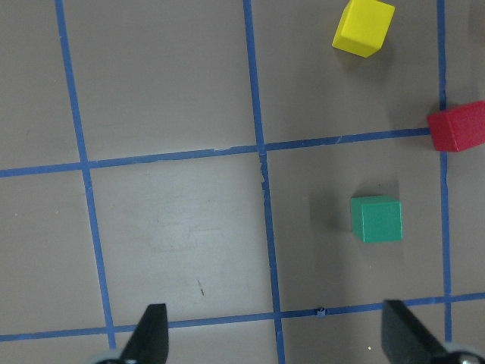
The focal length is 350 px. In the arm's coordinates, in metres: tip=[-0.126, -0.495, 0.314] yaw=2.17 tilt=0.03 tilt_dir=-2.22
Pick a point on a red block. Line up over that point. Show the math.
Red block: pixel (457, 128)
Where the gripper would land: (257, 205)
Offset right in the picture ≈ 0.236 m
Offset up in the picture ≈ 0.094 m
Picture right, in the arm's axes = (cos(yaw), sin(yaw)) = (cos(2.17), sin(2.17)) = (-0.564, 0.826)
Picture up, in the arm's axes = (-sin(yaw), cos(yaw)) = (-0.826, -0.564)
Move = offset right · picture right + offset up · picture up = 0.236 · (-0.564, 0.826) + 0.094 · (-0.826, -0.564) = (-0.211, 0.142) m
Goal = tip + move = (-0.126, -0.495) + (-0.211, 0.142) = (-0.337, -0.353) m
Length of the move = √((-0.211)² + 0.142²) = 0.254 m
Lined up already (within 0.02 m)? 0.254 ≥ 0.02, so no
